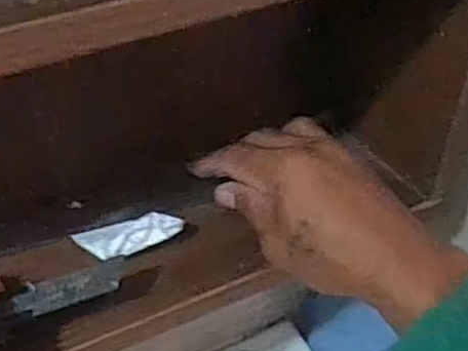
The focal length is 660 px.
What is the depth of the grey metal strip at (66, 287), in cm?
36.4
